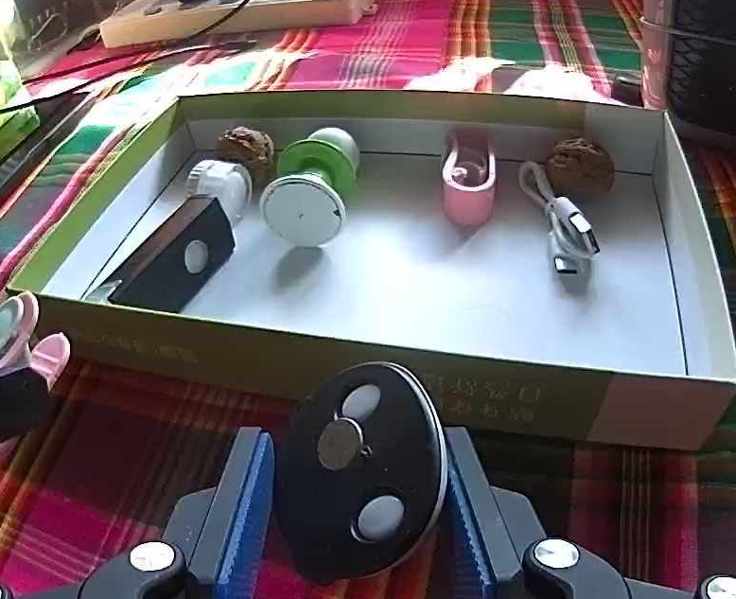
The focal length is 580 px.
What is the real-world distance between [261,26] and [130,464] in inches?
15.12

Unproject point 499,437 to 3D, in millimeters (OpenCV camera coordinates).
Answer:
(40, 41, 169)

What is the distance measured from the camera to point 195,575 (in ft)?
0.245

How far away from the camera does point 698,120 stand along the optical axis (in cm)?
24.9

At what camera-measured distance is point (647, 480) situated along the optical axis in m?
0.151

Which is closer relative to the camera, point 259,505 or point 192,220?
point 259,505

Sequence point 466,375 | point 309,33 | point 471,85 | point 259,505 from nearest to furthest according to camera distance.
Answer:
point 259,505 → point 466,375 → point 471,85 → point 309,33

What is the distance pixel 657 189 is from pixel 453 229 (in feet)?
0.315

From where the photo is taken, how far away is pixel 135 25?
46.2 cm

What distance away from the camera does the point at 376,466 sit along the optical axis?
0.104 m

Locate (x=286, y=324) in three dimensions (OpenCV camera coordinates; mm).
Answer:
(-29, 9, 208)

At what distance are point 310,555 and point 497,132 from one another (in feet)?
0.664

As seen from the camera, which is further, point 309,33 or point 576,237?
point 309,33

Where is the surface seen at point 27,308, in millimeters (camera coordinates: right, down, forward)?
(-95, 2, 143)

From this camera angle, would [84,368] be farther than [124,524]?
Yes

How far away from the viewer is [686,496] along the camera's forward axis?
146 millimetres

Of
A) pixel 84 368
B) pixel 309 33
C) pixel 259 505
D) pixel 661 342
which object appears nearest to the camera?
pixel 259 505

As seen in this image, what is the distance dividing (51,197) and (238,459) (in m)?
0.265

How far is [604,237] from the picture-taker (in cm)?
22.2

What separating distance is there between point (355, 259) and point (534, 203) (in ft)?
0.267

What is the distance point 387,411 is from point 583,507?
0.079m

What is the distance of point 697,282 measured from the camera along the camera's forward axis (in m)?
0.174

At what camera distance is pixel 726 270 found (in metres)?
0.205
